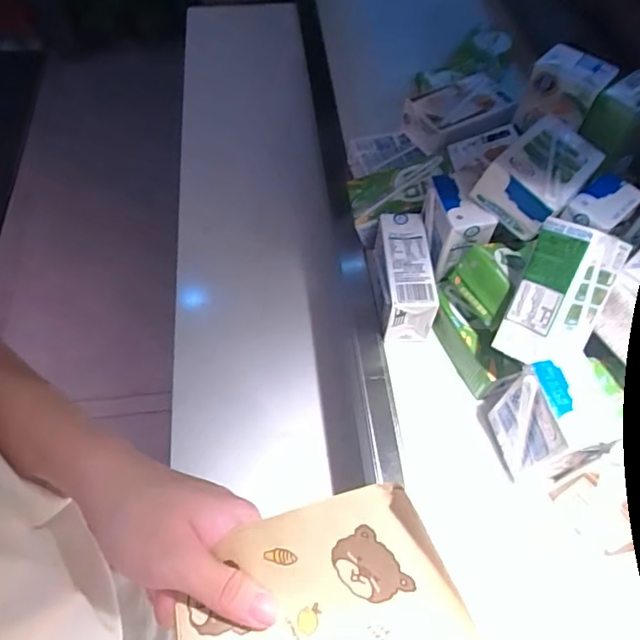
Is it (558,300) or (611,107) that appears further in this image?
(611,107)

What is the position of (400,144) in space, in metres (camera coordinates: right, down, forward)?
(0.091, -0.199, 0.577)

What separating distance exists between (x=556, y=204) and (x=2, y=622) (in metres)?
0.44

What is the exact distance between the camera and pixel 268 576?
25.7cm

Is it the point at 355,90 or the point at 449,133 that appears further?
the point at 355,90

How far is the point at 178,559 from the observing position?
0.24 meters

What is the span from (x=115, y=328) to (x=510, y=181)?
6.028 feet

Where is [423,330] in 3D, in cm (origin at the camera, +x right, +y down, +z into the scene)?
(9.6, 1.0, 47.2)

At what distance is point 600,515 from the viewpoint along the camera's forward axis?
37.3cm

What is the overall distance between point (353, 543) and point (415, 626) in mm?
47

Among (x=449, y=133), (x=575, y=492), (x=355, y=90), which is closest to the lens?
(x=575, y=492)

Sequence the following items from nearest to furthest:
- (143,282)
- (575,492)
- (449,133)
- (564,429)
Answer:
(564,429)
(575,492)
(449,133)
(143,282)

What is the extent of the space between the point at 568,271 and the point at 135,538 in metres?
0.32

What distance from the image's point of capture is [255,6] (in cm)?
98.5

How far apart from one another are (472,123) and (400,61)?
70.8 cm

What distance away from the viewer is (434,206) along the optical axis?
45.7 cm

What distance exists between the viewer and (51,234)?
6.429 feet

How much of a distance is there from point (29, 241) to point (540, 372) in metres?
2.06

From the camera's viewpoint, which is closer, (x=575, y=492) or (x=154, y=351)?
(x=575, y=492)

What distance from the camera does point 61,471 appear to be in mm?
260

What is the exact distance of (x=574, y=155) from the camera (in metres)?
0.43

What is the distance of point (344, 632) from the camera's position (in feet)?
0.82

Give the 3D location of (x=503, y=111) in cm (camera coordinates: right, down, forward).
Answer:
(19.5, -22.3, 54.4)
